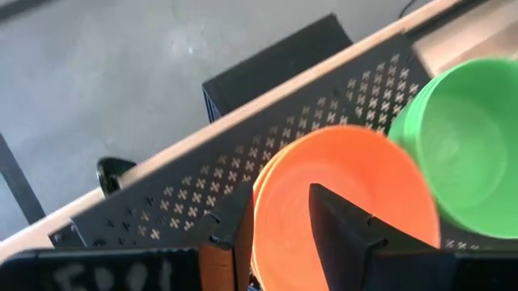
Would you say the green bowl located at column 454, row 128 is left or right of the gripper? Right.
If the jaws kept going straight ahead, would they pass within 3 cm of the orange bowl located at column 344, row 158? No.
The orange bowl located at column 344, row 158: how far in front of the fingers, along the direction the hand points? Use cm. 6.6 cm.
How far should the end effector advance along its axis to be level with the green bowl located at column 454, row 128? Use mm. 116 mm.
